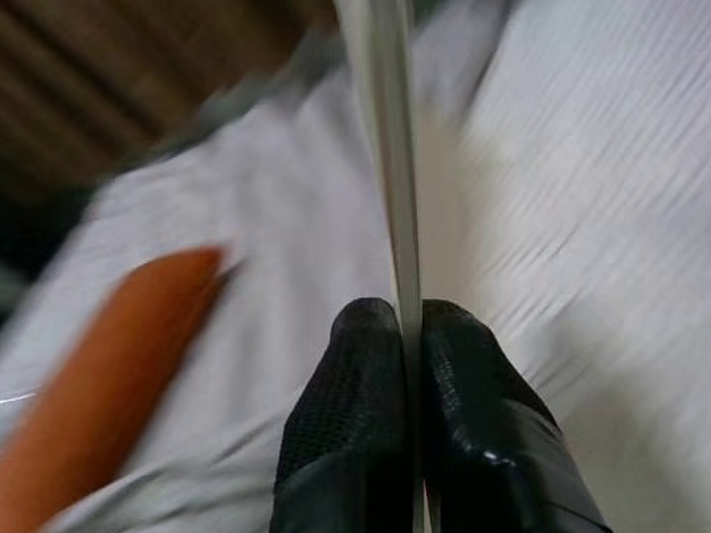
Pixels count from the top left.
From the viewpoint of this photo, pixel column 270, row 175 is 40 in away.
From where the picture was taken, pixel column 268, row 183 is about 40 in away.
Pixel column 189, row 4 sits 41 in from the camera.
